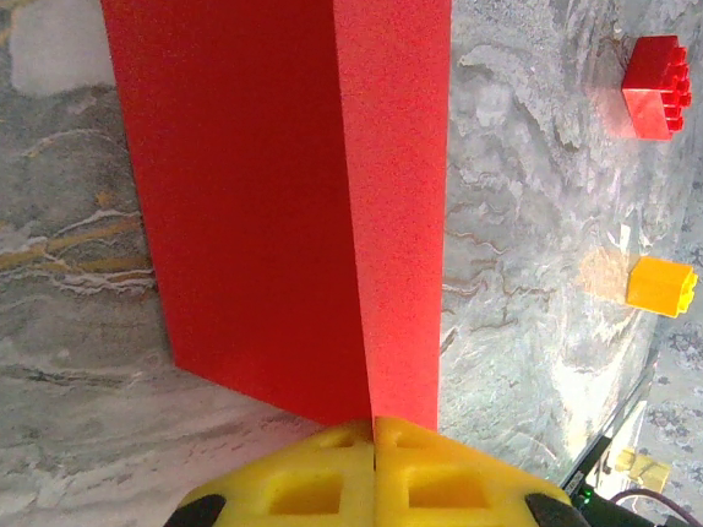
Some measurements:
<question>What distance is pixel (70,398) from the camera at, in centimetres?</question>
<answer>about 8.9cm</answer>
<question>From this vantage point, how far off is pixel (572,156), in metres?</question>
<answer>about 0.235m</answer>
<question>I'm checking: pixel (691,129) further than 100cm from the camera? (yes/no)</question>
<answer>no</answer>
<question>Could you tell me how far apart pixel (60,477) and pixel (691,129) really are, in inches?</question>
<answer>about 20.5in</answer>
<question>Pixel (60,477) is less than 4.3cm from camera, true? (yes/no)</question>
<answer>no</answer>
